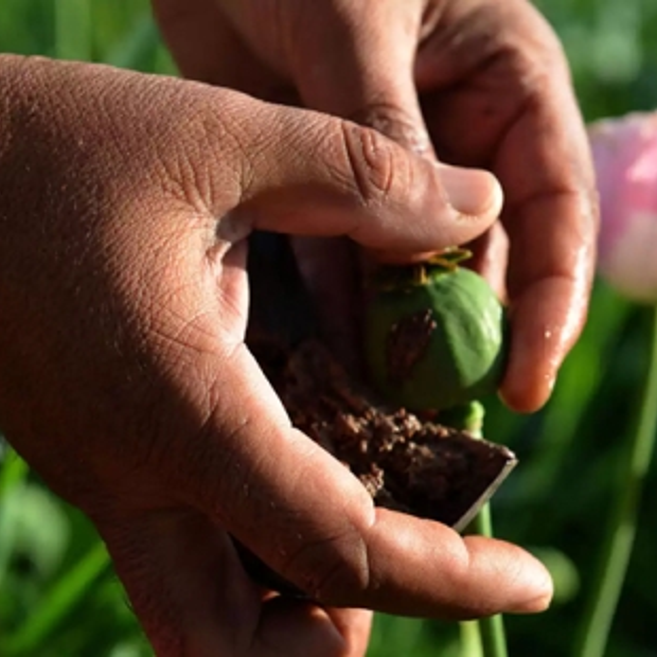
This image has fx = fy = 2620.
- Determine whether the green poppy pod at 435,338 is narrower than 1 centimetre.
- No
- What is the depth value of the green poppy pod at 435,338?
- 59.7 centimetres
